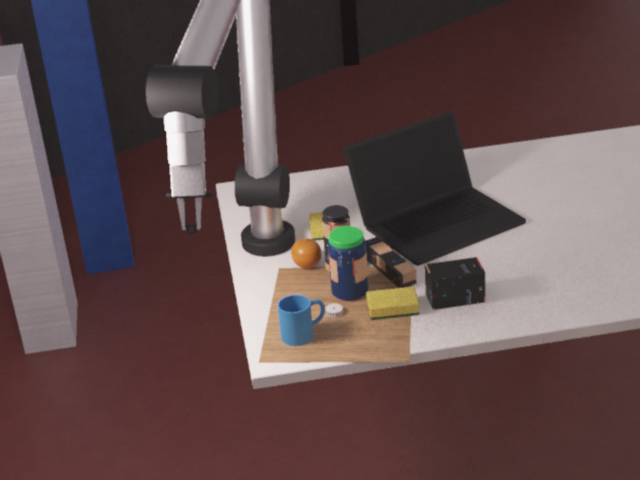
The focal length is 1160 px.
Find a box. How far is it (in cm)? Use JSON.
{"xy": [455, 283], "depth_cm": 247.6}
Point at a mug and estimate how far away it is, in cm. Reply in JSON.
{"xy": [297, 319], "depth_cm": 238.9}
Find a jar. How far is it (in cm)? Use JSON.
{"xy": [348, 263], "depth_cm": 250.1}
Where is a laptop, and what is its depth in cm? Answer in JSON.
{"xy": [423, 191], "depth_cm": 288.5}
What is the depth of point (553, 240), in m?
2.72
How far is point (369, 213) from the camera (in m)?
2.82
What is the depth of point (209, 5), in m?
2.29
